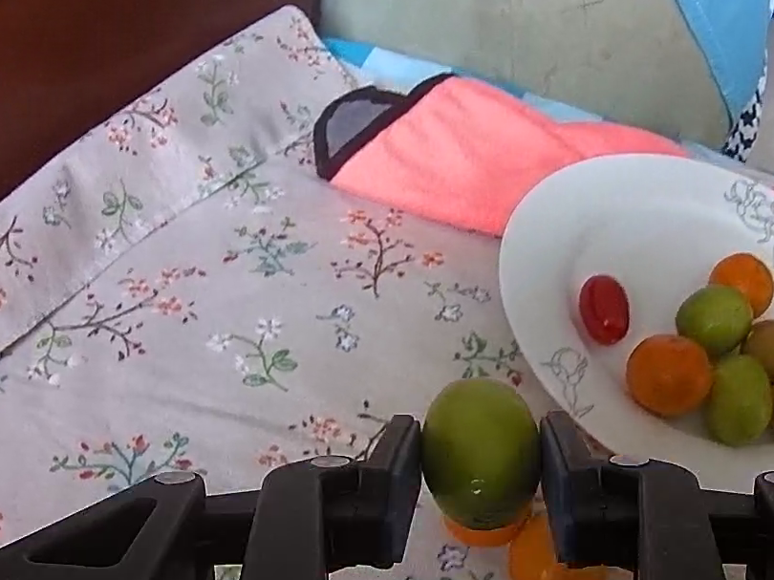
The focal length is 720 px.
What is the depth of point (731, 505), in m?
0.096
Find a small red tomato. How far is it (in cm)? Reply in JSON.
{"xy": [605, 304], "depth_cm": 28.7}
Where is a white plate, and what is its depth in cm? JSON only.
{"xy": [653, 222], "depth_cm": 35.2}
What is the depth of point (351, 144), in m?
0.332
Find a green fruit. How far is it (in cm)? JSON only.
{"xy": [477, 433], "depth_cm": 13.5}
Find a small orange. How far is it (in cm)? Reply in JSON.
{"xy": [668, 373], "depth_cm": 25.6}
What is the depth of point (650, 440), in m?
0.252
